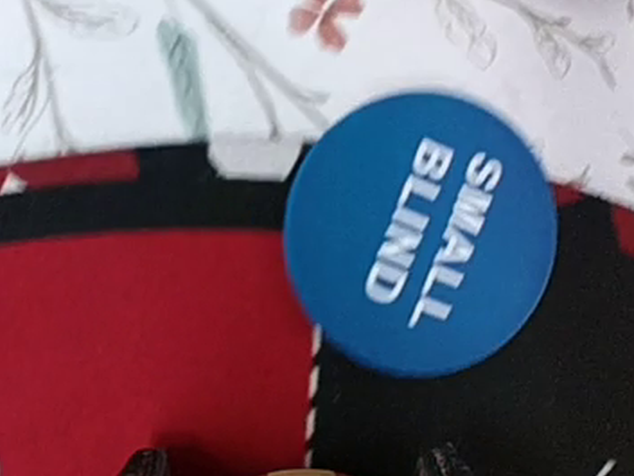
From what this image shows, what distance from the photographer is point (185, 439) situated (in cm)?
10.1

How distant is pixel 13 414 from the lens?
96 mm

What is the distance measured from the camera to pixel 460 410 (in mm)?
108

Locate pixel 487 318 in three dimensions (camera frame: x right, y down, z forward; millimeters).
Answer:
(30, 15, 105)

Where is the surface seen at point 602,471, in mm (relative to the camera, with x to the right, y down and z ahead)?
(59, 50, 113)

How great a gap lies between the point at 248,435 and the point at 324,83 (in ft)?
0.206

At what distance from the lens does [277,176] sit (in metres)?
0.103

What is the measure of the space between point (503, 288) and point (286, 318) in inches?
1.51

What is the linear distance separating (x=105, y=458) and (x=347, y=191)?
0.063 m

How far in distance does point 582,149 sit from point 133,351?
0.092 metres

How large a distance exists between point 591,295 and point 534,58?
0.157 feet

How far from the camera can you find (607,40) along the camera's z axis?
11.5cm

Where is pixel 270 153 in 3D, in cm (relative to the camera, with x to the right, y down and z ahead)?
(-0.8, -1.4, 10.3)

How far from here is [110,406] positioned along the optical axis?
0.324 ft

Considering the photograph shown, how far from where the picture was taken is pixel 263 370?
0.336ft

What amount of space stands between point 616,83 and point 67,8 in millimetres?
110

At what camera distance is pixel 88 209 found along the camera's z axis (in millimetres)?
99

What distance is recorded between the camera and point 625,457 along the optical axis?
0.373 ft
